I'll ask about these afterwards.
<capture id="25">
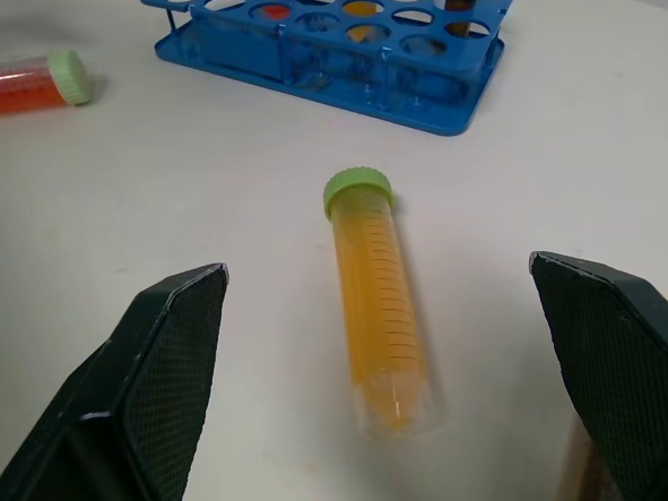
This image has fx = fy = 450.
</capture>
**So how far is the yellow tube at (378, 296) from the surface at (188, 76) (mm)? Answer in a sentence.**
I get 240 millimeters.

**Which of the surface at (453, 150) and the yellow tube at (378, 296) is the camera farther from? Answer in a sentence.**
I think the surface at (453, 150).

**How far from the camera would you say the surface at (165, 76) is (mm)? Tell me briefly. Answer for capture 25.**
Roughly 321 millimeters from the viewpoint.

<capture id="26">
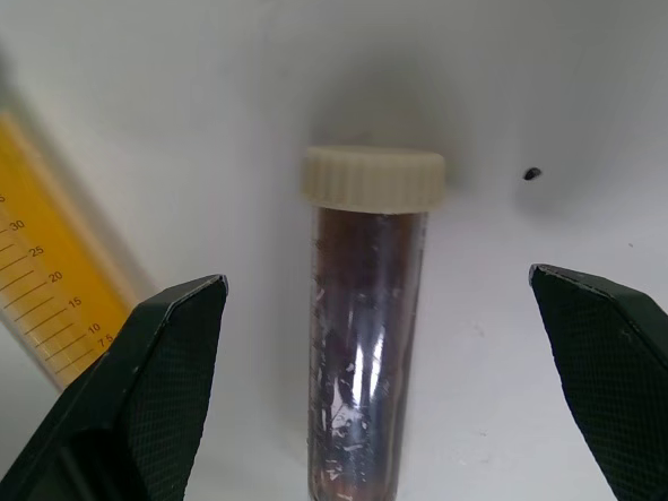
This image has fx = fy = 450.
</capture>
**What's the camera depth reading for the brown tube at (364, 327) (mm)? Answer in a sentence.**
The depth is 106 millimeters.

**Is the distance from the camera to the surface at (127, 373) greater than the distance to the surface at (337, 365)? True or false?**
false

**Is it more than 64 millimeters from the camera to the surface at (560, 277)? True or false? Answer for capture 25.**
true

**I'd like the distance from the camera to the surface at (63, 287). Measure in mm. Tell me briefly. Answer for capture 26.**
130 millimeters.

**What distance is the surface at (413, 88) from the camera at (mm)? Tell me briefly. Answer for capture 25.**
Looks like 279 millimeters.

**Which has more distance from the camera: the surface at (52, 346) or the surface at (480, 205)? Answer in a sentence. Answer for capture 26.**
The surface at (52, 346) is the more distant one.

